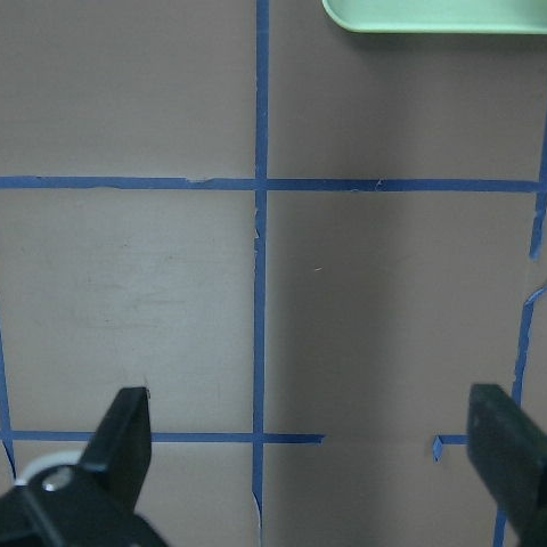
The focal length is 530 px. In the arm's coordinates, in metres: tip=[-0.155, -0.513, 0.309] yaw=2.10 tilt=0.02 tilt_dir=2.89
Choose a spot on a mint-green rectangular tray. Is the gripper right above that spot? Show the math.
Mint-green rectangular tray: pixel (359, 16)
Going straight down, the gripper lands at: (286, 249)
Gap right in the picture ≈ 0.060 m
Gap up in the picture ≈ 0.183 m
Picture right, in the arm's axes = (cos(yaw), sin(yaw)) = (cos(2.10), sin(2.10)) = (-0.505, 0.863)
Picture up, in the arm's axes = (-sin(yaw), cos(yaw)) = (-0.863, -0.505)
Move = gap right × picture right + gap up × picture up = 0.060 × (-0.505, 0.863) + 0.183 × (-0.863, -0.505) = (-0.188, -0.041) m
Goal = tip + move = (-0.155, -0.513) + (-0.188, -0.041) = (-0.343, -0.554) m
Distance to move = √((-0.188)² + (-0.041)²) = 0.192 m
Lined up (within 0.02 m)? 0.192 ≥ 0.02, so no
